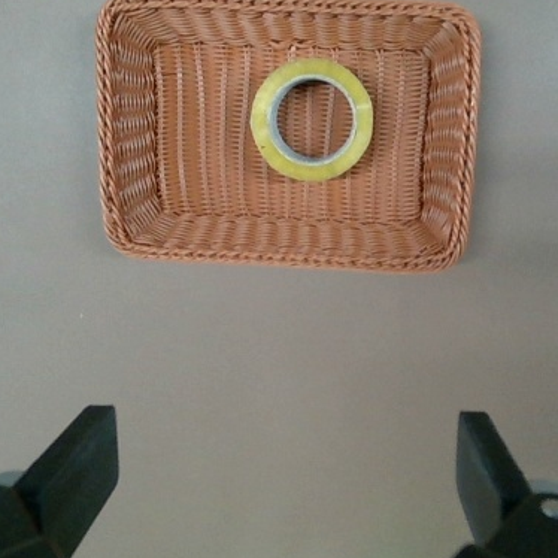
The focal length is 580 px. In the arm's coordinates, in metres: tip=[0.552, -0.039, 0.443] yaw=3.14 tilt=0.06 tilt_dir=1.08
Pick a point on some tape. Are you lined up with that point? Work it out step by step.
Tape: pixel (299, 72)
Going straight down, the gripper lands at: (328, 223)
Error right in the picture ~ -0.022 m
Error up in the picture ~ 0.146 m
Picture right, in the arm's axes = (cos(yaw), sin(yaw)) = (cos(3.14), sin(3.14)) = (-1.000, 0.002)
Picture up, in the arm's axes = (-sin(yaw), cos(yaw)) = (-0.002, -1.000)
Move = error right * picture right + error up * picture up = -0.022 * (-1.000, 0.002) + 0.146 * (-0.002, -1.000) = (0.022, -0.146) m
New position = tip + move = (0.552, -0.039) + (0.022, -0.146) = (0.574, -0.185) m
Distance to move = sqrt(0.022**2 + (-0.146)**2) = 0.148 m
Lined up (within 0.02 m)? 0.148 >= 0.02, so no
